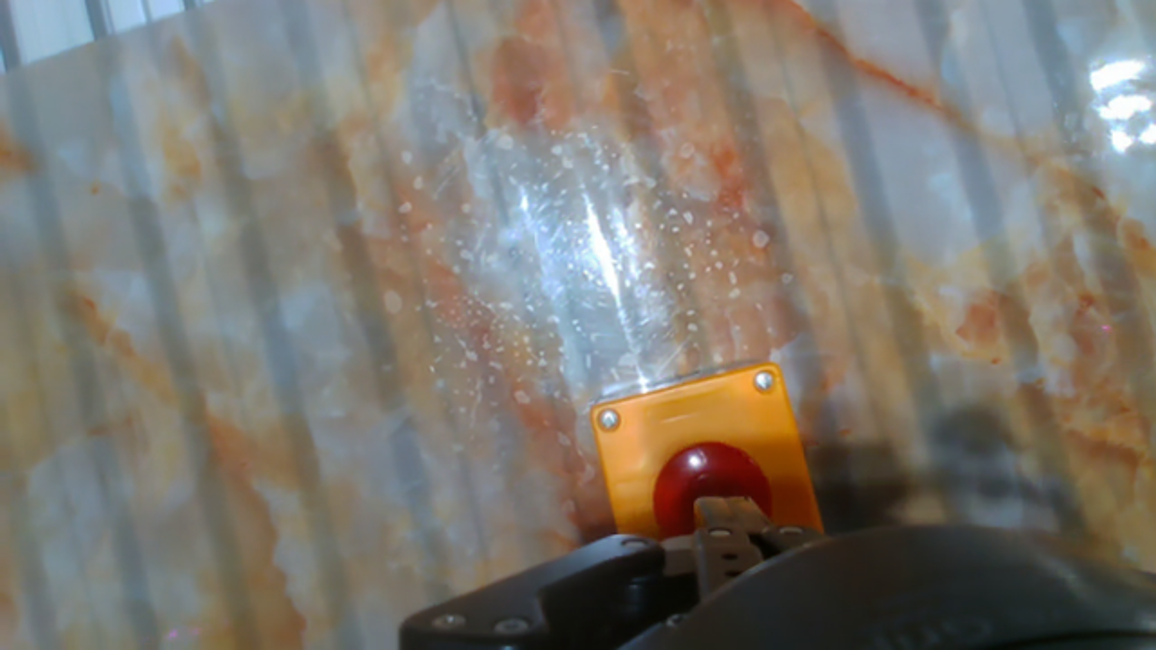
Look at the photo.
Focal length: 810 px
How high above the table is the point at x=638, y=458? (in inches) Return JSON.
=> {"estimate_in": 2.6}
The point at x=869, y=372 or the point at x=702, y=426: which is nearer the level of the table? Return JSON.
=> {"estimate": "point at x=869, y=372"}
